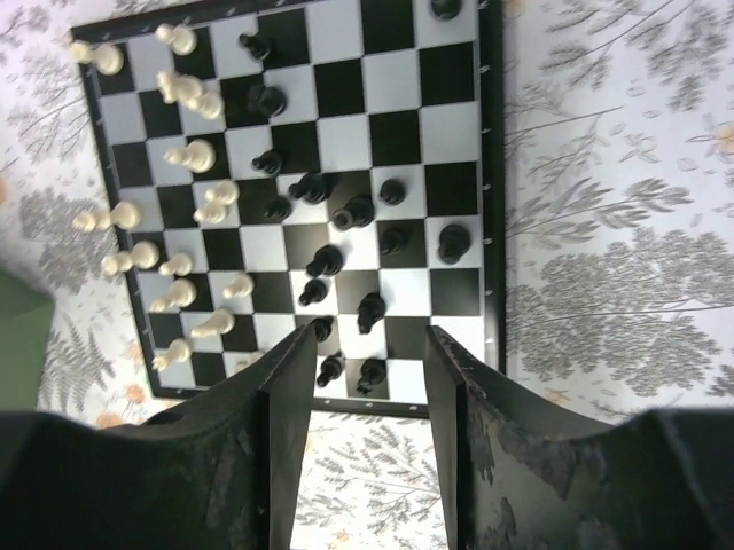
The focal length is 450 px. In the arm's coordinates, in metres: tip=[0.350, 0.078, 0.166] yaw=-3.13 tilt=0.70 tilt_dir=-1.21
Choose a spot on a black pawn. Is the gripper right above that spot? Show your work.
Black pawn: pixel (454, 240)
Spot straight below the gripper: (431, 262)
Offset right in the picture: about 0.015 m
Offset up in the picture: about 0.016 m
Picture right, in the arm's axes = (cos(yaw), sin(yaw)) = (cos(-3.13), sin(-3.13)) = (-1.000, -0.012)
Picture up, in the arm's axes = (-sin(yaw), cos(yaw)) = (0.012, -1.000)
Move = offset right * picture right + offset up * picture up = 0.015 * (-1.000, -0.012) + 0.016 * (0.012, -1.000) = (-0.015, -0.016) m
Goal = tip + move = (0.350, 0.078) + (-0.015, -0.016) = (0.335, 0.062) m
Distance to move = sqrt((-0.015)^2 + (-0.016)^2) = 0.022 m
Lined up (within 0.02 m)? 0.022 >= 0.02, so no
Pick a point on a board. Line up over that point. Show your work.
Board: pixel (391, 86)
Spot straight below the gripper: (431, 262)
Offset right in the picture: about -0.024 m
Offset up in the picture: about 0.103 m
Picture right, in the arm's axes = (cos(yaw), sin(yaw)) = (cos(-3.13), sin(-3.13)) = (-1.000, -0.012)
Picture up, in the arm's axes = (-sin(yaw), cos(yaw)) = (0.012, -1.000)
Move = offset right * picture right + offset up * picture up = -0.024 * (-1.000, -0.012) + 0.103 * (0.012, -1.000) = (0.025, -0.103) m
Goal = tip + move = (0.350, 0.078) + (0.025, -0.103) = (0.375, -0.025) m
Distance to move = sqrt(0.025^2 + (-0.103)^2) = 0.106 m
Already lined up (within 0.02 m)? 0.106 >= 0.02, so no
